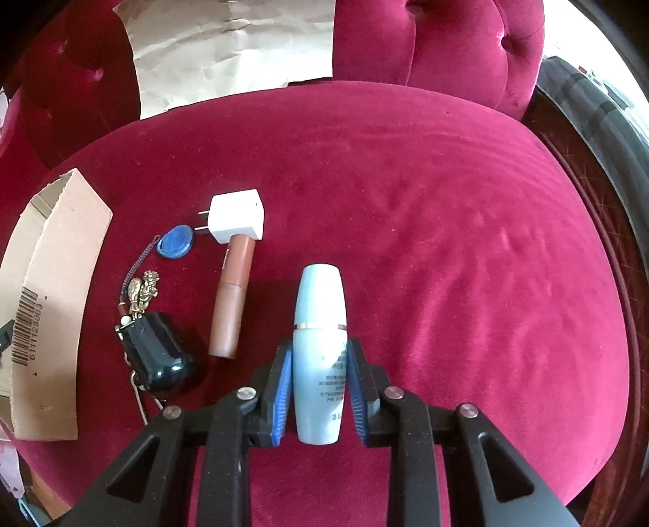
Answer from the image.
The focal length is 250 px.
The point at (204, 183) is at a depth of 183 mm.
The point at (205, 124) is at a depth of 223 mm.
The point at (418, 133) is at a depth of 208 mm.
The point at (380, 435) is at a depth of 65 mm.
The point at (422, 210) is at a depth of 169 mm.
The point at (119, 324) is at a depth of 137 mm.
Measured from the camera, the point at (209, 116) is 230 mm away.
